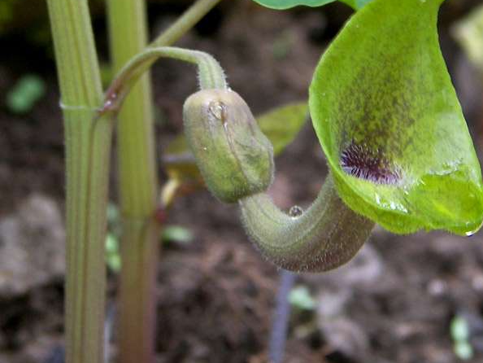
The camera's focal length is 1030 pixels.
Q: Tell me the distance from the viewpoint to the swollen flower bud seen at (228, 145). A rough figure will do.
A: Approximately 11 cm.
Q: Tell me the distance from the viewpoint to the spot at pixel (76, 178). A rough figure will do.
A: Approximately 12 cm.
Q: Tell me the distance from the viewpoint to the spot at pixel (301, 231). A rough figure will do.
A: Approximately 10 cm.
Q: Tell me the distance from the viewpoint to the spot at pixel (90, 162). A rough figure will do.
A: Approximately 12 cm.
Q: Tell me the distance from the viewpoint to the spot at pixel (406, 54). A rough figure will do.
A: Approximately 10 cm.
